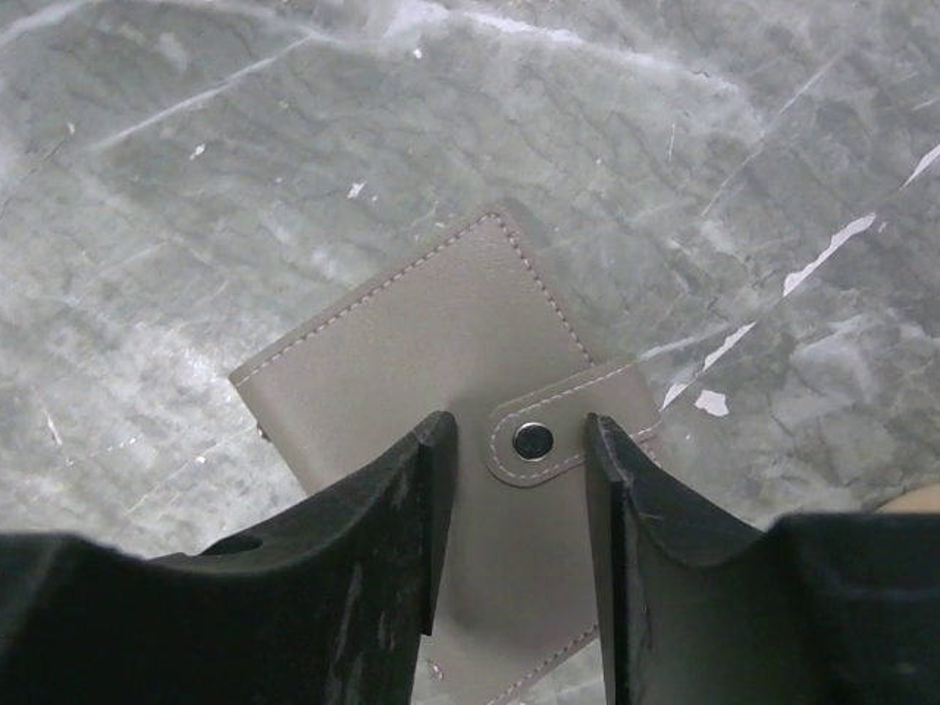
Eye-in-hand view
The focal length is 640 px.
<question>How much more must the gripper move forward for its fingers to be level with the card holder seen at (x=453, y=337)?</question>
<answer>19 millimeters</answer>
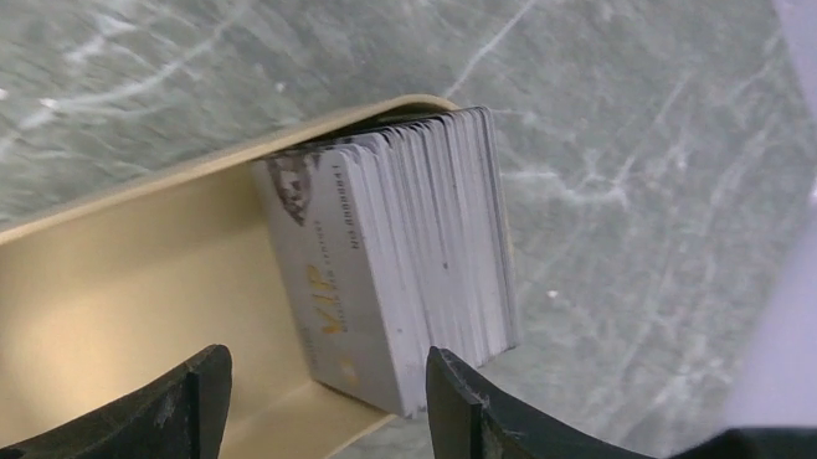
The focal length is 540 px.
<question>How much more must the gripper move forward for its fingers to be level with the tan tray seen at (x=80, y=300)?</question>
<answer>21 millimeters</answer>
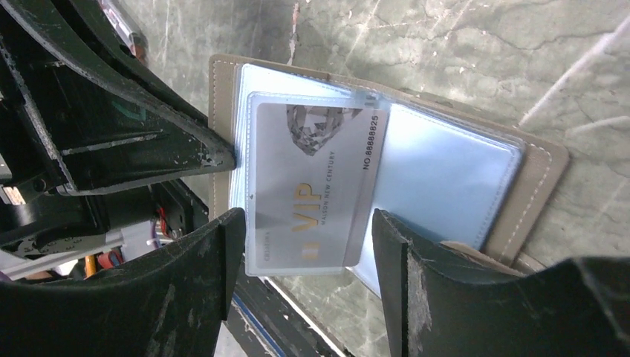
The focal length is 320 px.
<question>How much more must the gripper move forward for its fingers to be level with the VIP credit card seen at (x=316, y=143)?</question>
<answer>12 millimeters</answer>
